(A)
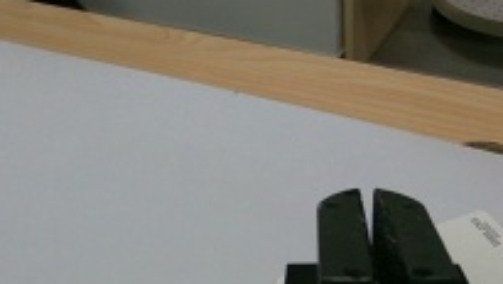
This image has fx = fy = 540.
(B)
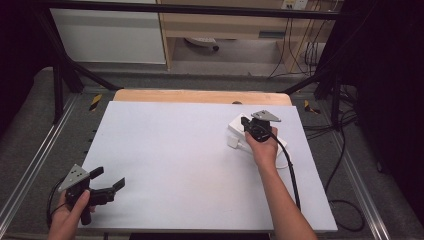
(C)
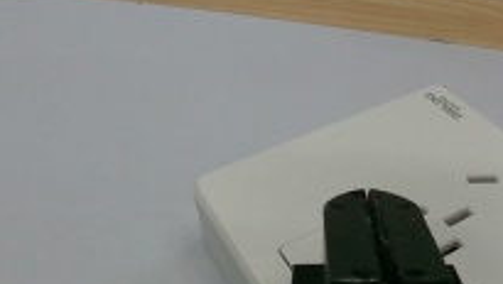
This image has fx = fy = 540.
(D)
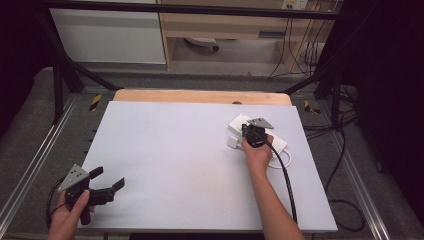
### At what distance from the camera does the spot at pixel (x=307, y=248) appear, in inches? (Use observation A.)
9

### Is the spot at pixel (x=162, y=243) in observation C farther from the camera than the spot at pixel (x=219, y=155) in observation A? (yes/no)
no

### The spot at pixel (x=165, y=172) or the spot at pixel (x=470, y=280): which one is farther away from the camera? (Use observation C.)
spot at pixel (x=165, y=172)

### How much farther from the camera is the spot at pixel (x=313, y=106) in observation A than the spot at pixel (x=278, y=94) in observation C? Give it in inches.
5

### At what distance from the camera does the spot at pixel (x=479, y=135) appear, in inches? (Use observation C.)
6

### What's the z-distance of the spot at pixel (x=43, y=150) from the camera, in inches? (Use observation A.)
12

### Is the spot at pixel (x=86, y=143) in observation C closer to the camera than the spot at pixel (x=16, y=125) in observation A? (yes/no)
yes

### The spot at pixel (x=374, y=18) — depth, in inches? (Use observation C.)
12

